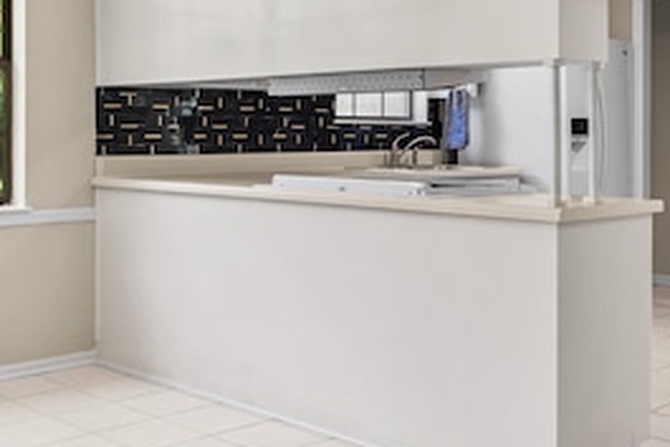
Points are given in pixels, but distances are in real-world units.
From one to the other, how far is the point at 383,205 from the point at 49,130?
6.68ft

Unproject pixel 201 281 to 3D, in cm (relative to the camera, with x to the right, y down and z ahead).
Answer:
(-63, 27, 466)

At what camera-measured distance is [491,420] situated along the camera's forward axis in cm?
359

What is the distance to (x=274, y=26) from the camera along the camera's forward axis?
14.2ft

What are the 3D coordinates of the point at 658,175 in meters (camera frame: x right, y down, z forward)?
(2.51, -0.40, 8.15)

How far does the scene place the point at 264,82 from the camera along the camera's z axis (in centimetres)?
481

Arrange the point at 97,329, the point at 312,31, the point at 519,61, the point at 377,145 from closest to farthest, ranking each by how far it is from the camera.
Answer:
the point at 519,61 < the point at 312,31 < the point at 97,329 < the point at 377,145

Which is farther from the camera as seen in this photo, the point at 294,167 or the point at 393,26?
the point at 294,167

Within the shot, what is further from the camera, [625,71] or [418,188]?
[625,71]

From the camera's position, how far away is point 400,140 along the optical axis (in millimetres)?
6489

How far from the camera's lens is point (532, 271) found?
135 inches

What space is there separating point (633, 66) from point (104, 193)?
4153mm

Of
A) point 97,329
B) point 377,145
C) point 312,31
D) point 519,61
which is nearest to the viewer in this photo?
point 519,61

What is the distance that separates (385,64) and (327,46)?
1.10ft

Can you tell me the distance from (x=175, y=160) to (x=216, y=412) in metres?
1.56

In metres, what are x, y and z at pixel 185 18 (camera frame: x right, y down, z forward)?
(-0.72, -0.99, 4.72)

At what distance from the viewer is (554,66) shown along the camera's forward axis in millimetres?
3441

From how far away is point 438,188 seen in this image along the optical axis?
3.83m

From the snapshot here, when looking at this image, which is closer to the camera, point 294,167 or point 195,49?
point 195,49

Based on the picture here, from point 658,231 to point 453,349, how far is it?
5.02m

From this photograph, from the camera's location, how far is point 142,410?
443cm

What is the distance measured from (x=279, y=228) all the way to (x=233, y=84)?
1.21 metres

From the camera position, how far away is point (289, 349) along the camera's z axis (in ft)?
14.0
